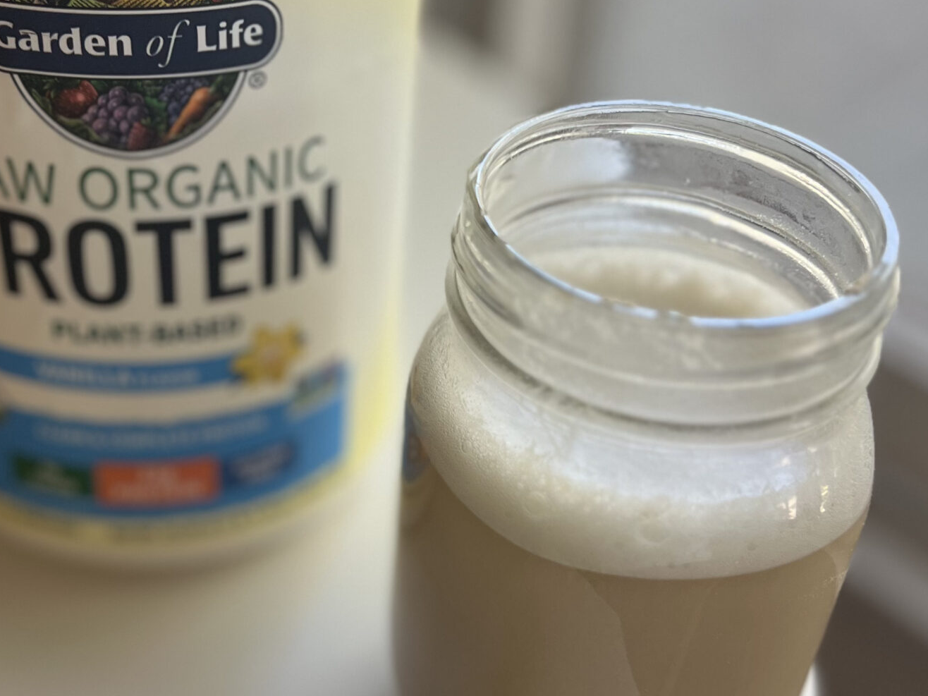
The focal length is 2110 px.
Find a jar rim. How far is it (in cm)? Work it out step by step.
Position in the image: (666, 336)
Opposite edges: (453, 260), (898, 285)
Apparent span = sqrt((898 - 453)^2 + (285 - 260)^2) = 446 px
Physical span: about 7.3 cm
Distance from the camera = focal length * physical span / apparent span = 2110 * 7.3 / 446 = 34.5 cm
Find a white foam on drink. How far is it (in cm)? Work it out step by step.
Position in the image: (643, 465)
Opposite edges: (415, 407), (867, 482)
Apparent span = sqrt((867 - 415)^2 + (482 - 407)^2) = 458 px
Physical span: about 7.7 cm
Distance from the camera = focal length * physical span / apparent span = 2110 * 7.7 / 458 = 35.5 cm
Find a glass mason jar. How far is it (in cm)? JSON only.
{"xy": [634, 465], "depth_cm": 34.9}
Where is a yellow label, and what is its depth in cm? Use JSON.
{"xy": [134, 186], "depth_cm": 39.0}
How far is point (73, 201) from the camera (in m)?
0.39
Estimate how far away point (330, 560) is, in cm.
47.0
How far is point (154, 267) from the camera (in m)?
0.40
